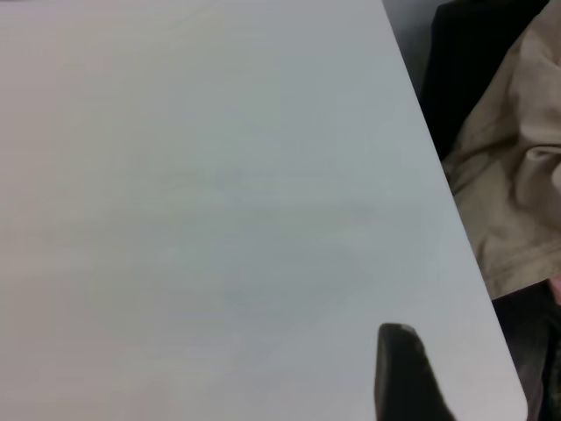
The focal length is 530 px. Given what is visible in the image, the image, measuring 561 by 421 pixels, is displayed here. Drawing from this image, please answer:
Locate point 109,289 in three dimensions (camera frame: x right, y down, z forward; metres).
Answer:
(-0.157, 0.070, 0.504)

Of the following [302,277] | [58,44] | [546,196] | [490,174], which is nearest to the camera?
[302,277]

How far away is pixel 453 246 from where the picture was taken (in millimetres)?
550

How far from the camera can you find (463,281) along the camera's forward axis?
52.9 centimetres

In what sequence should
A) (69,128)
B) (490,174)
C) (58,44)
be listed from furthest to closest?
(490,174) → (58,44) → (69,128)

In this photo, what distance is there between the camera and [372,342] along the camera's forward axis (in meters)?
0.492

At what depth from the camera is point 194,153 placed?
59.4cm

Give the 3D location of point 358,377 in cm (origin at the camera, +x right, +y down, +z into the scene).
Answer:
(7.4, 14.4, 47.5)

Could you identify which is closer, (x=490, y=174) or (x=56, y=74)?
(x=56, y=74)

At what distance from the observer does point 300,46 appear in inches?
27.25

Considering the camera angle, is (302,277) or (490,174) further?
(490,174)

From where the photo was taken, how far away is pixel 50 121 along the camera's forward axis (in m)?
0.606

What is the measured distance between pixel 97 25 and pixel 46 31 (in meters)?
0.064

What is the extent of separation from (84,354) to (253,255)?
178 mm

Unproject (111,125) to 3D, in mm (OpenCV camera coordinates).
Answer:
(-186, -101, 607)

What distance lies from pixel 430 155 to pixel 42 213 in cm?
42.3

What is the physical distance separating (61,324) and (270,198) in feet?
0.772

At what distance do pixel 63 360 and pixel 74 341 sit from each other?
0.018 meters

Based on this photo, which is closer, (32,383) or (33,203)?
(32,383)

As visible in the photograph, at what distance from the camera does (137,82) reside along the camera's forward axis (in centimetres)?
64.4

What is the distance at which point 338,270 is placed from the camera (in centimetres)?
52.8

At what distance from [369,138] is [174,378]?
340 mm

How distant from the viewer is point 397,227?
1.830ft
